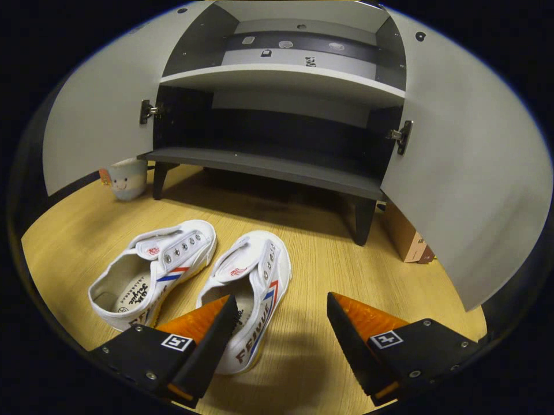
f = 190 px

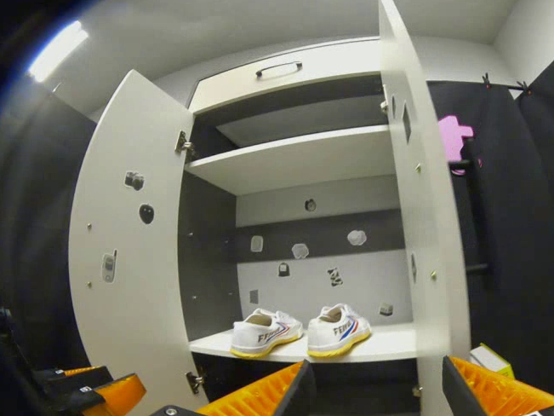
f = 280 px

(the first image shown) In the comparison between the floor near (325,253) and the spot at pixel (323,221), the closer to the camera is the floor near (325,253).
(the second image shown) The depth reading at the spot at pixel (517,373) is 46.8 centimeters.
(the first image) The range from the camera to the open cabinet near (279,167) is 30.5 centimeters.
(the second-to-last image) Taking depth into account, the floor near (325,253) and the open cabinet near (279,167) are 19.0 centimeters apart.
